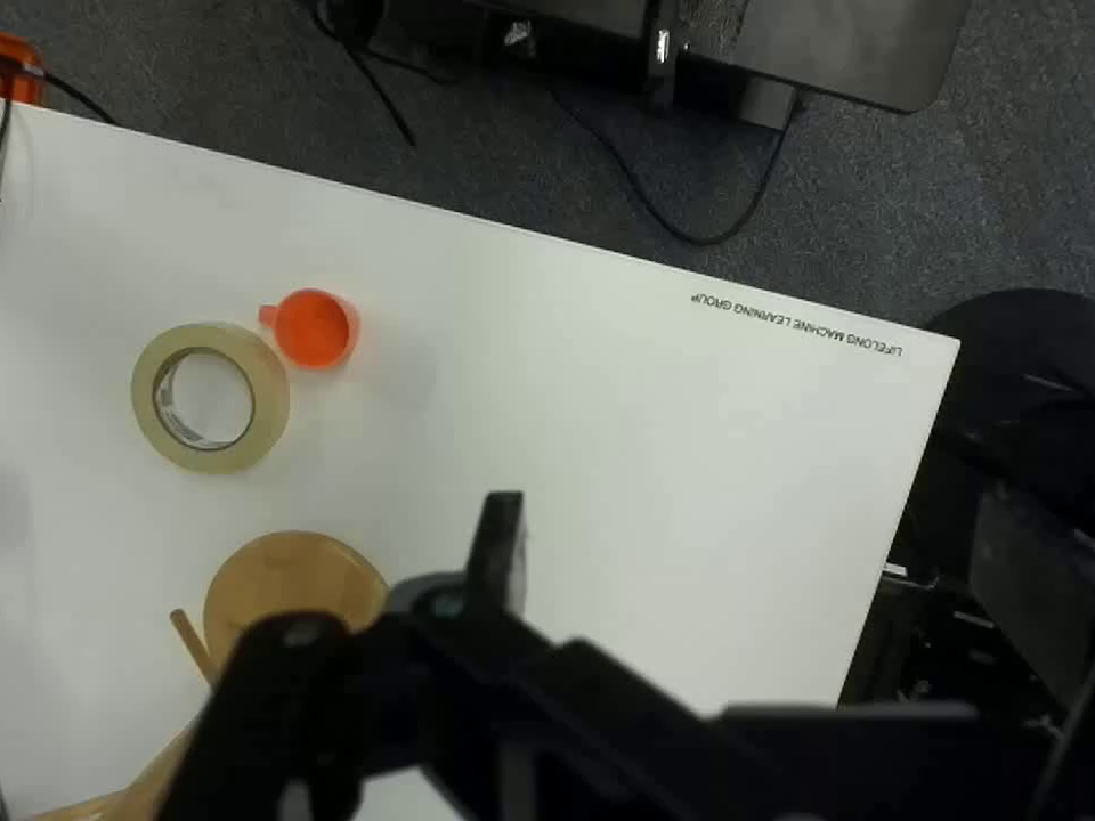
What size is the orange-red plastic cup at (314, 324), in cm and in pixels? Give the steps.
Physical size ≈ 6.2 cm
Edge pixels: (292, 293), (340, 362)
Size in the image = √((340 − 292)² + (362 − 293)²) = 84 px
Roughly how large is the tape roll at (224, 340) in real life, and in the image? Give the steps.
Physical size ≈ 11.9 cm
Edge pixels: (131, 397), (289, 397)
Size in the image = 289 − 131 = 158 px
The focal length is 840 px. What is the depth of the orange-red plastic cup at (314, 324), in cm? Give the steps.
Depth = focal length × physical size / size in the image = 840 × 6.2 / 84 = 62.0 cm
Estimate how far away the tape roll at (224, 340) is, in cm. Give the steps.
Depth = focal length × physical size / size in the image = 840 × 11.9 / 158 = 63.3 cm
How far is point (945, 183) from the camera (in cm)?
130.3
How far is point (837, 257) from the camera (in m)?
1.339
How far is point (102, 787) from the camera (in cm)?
71.9
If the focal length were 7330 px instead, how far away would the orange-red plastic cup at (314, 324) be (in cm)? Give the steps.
Depth = focal length × physical size / size in the image = 7330 × 6.2 / 84 = 541.0 cm
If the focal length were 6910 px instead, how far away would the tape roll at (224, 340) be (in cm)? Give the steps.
Depth = focal length × physical size / size in the image = 6910 × 11.9 / 158 = 520.4 cm
